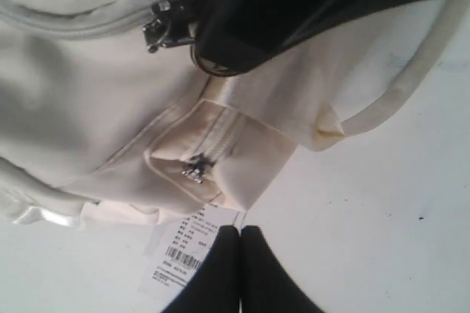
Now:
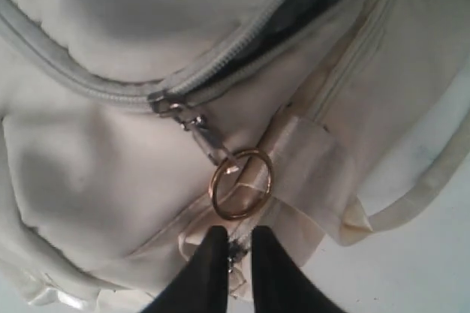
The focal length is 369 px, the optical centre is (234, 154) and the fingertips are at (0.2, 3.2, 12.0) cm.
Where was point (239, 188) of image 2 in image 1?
[202, 103]
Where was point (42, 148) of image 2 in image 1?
out of view
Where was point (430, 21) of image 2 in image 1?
out of view
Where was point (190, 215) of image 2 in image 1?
[153, 131]
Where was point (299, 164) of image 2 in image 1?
[264, 78]
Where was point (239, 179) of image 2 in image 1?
[202, 95]
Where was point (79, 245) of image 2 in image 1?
[41, 163]
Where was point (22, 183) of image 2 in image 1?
out of view
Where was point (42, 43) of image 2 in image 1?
out of view
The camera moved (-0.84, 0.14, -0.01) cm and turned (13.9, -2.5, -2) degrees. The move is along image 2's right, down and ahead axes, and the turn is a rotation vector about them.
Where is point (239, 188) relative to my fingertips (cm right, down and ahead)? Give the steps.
Match in image 1: (202, 103)
Lens distortion: small
With the camera's turn undone = (202, 103) rotated by (-13.9, 2.5, 2) degrees = (219, 192)
Parallax in x = 219 - 239 = -20 px
Pixels from centre = 219 - 234 = -15 px
Depth = (focal length × move right - pixels from centre × move ahead) / parallax = (369 × (-0.84) - (-15) × (-0.01)) / (-20) = (-309.96 - 0.15) / (-20) = -310.11 / (-20) = 15.5 cm
Right of the camera = (x - centre x) × depth / focal length = (239 - 234) × 15.5 / 369 = 0.2 cm
Down from the camera = (y - centre y) × depth / focal length = (188 - 154) × 15.5 / 369 = 1.4 cm
Offset = (right, down, depth) - fingertips = (0.2, 1.4, 15.5) - (0.2, 3.2, 12.0) = (0.0, -1.8, 3.5) cm
Between the fingers? no
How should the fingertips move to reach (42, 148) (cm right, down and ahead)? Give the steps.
Match in image 1: out of view, so can't triangulate
Depth by eye ≈ 12.7 cm
Right of the camera = (x - centre x) × depth / focal length = (42 - 234) × 12.7 / 369 = -6.6 cm
Down from the camera = (y - centre y) × depth / focal length = (148 - 154) × 12.7 / 369 = -0.2 cm
Offset = (right, down, depth) - fingertips = (-6.6, -0.2, 12.7) - (0.2, 3.2, 12.0) = (-6.8, -3.4, 0.7) cm
Between the fingers? no
